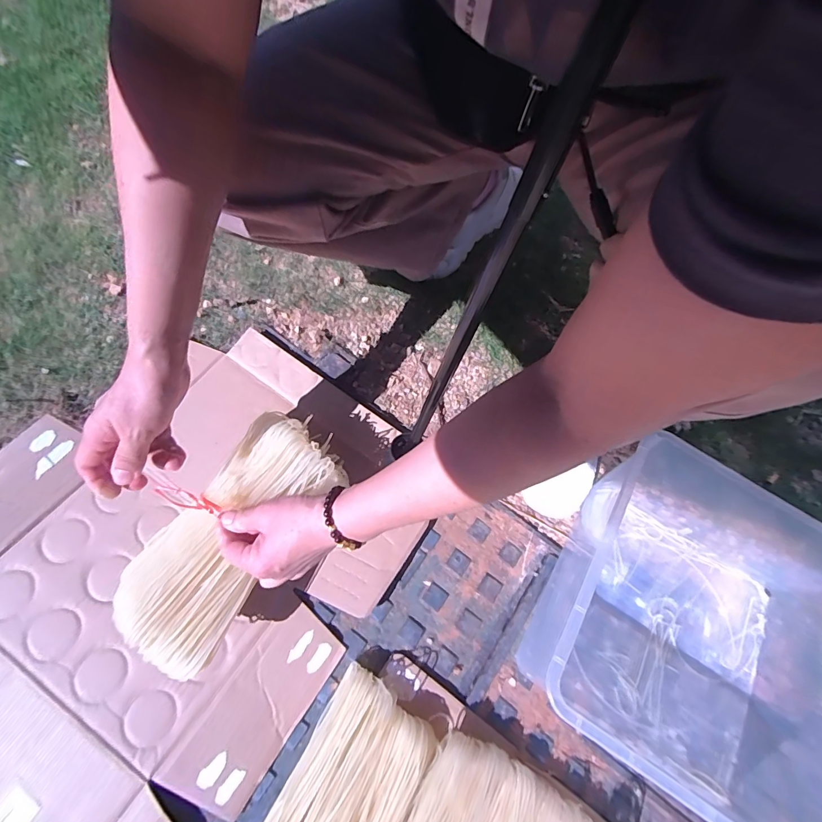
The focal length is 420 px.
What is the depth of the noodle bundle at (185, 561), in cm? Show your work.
Endpoints: (307, 421), (132, 648)
Physical size ≈ 28.4 cm
Size in pixels = √((307 − 132)² + (648 − 421)²) = 287 px
Distance from the camera = focal length × physical size ÷ size in pixels = 420 × 28.4 ÷ 287 = 41.6 cm
